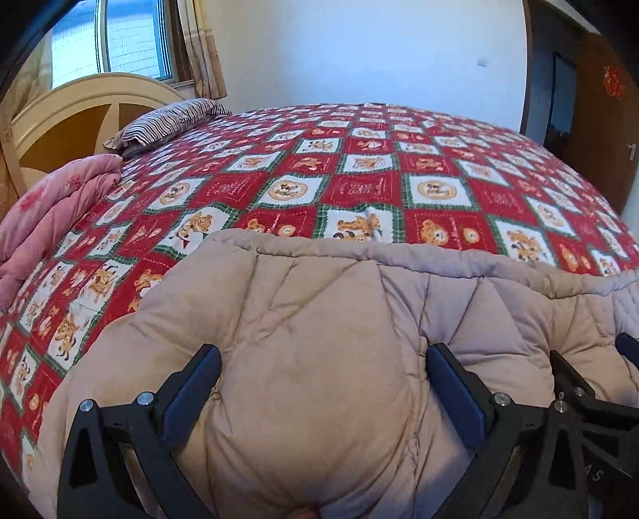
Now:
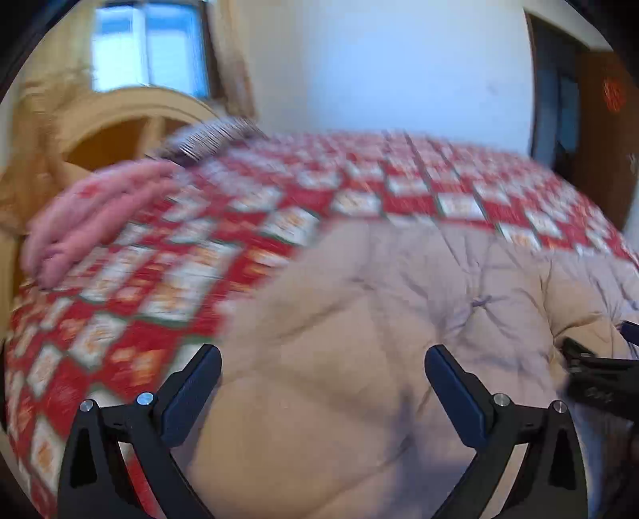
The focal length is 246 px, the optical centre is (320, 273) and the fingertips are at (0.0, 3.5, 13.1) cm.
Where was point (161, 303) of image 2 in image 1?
[60, 343]
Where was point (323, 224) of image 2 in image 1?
[234, 228]
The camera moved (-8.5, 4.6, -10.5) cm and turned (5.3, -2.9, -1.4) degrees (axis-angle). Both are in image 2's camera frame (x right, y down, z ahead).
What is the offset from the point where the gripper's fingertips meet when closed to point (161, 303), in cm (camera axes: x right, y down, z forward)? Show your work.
In image 1: (60, 343)
Lens distortion: too large to triangulate
Depth ≈ 25.3 cm
Right of the camera ≈ -19.5 cm
Down from the camera ≈ 3.6 cm
From the fingertips = (right, down, depth) - fingertips = (-19.5, 3.6, 25.3) - (0.0, 3.5, 13.1) = (-19.5, 0.1, 12.2) cm
Would the fingertips close on that exact spot? no
